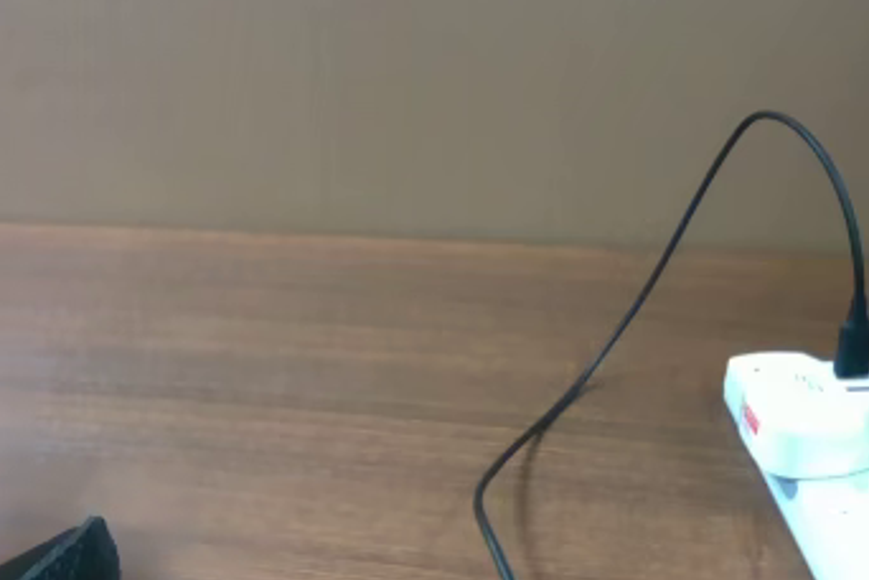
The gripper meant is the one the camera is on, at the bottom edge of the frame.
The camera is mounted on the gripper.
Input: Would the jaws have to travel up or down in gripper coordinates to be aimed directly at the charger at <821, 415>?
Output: down
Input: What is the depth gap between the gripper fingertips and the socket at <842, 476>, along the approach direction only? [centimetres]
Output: 21
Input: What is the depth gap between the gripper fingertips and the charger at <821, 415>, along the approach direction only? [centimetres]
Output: 22
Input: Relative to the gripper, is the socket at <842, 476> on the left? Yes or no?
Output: no
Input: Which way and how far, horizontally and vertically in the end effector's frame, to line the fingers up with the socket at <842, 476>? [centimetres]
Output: right 14, then down 15
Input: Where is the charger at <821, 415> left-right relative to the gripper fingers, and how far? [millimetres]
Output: right 127
